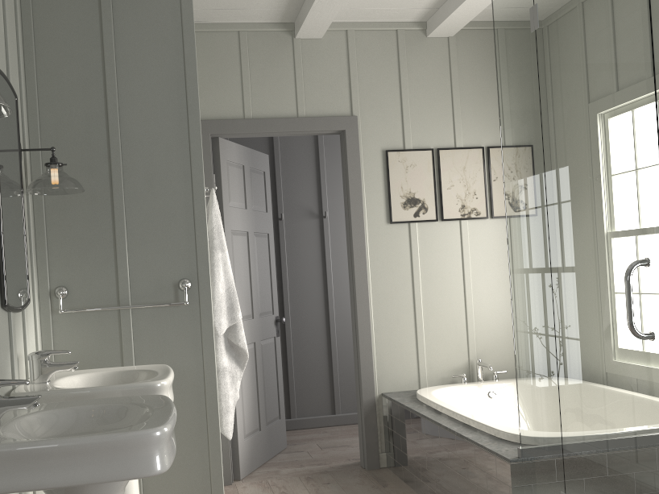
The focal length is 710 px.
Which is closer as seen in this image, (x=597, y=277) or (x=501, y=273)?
(x=597, y=277)

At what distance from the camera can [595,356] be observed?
2315 millimetres

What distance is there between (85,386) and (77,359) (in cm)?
38

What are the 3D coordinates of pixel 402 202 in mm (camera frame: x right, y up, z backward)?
(454, 276, -4520)

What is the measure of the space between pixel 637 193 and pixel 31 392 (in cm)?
198

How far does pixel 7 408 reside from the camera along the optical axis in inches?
69.4

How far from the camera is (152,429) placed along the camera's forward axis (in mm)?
1615

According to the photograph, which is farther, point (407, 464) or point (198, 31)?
point (198, 31)

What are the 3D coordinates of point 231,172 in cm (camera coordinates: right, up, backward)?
(-62, 47, -448)

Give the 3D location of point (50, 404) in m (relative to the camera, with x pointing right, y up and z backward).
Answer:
(-0.82, -0.47, -2.03)

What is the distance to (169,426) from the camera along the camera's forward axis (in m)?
1.67

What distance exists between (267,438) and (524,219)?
2668 mm

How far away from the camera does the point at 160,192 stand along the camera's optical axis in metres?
3.20

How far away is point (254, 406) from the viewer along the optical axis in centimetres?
455

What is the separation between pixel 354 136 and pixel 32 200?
2081mm

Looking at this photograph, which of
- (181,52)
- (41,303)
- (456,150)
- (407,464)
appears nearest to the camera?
(41,303)

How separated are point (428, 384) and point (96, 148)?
253 cm

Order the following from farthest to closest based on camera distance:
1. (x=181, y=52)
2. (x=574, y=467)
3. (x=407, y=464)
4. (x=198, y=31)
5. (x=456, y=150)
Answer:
(x=456, y=150) > (x=198, y=31) > (x=407, y=464) > (x=181, y=52) > (x=574, y=467)

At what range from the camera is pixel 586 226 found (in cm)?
234

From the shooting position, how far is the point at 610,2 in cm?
217

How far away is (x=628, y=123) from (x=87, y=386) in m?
2.12

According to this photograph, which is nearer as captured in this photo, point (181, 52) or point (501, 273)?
point (181, 52)

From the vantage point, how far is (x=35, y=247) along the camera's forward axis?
3.04 m
